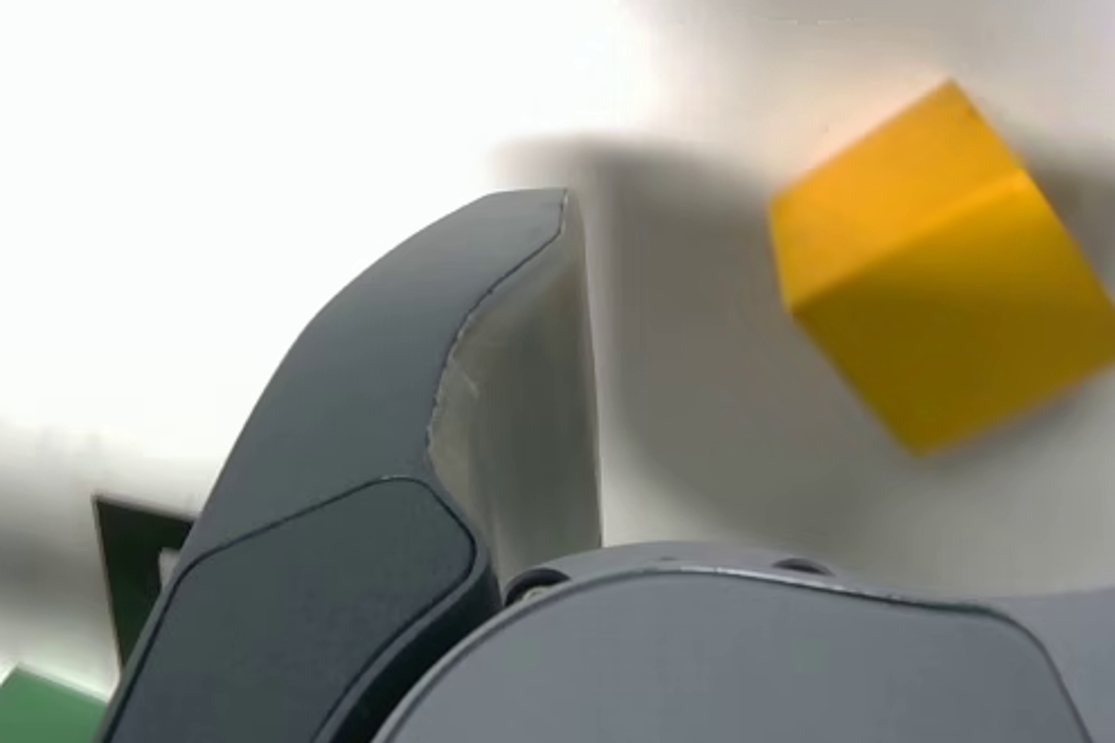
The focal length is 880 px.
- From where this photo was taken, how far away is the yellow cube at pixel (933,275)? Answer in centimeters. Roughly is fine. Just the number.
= 14
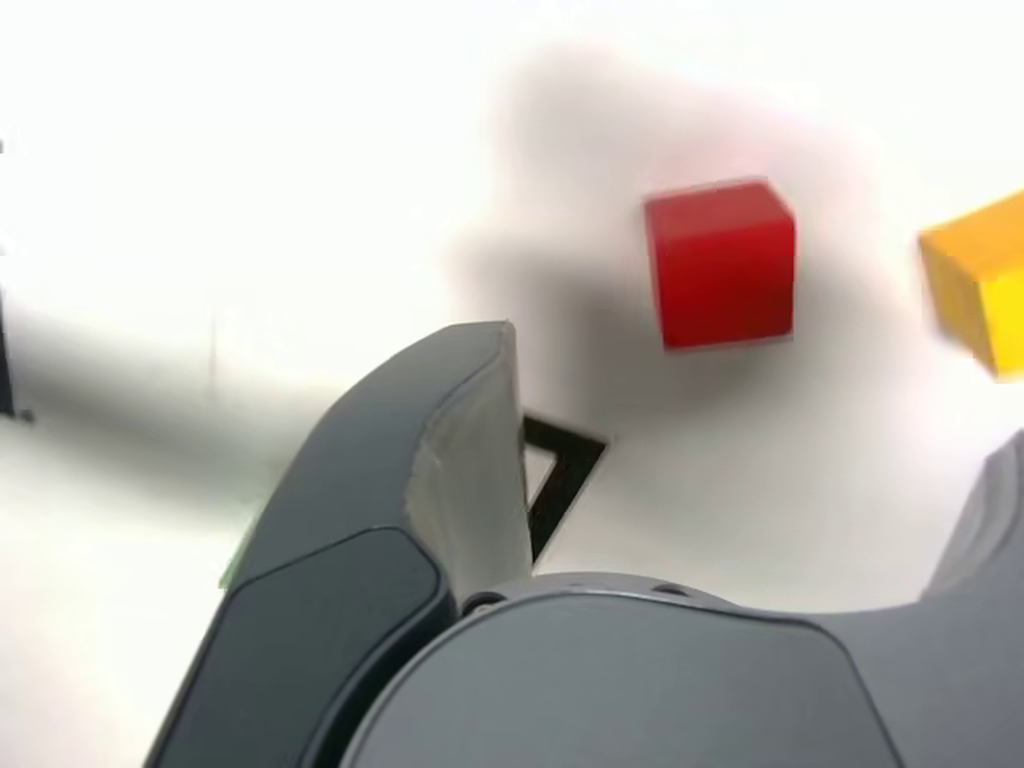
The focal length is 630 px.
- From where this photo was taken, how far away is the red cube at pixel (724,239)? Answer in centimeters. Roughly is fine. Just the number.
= 18
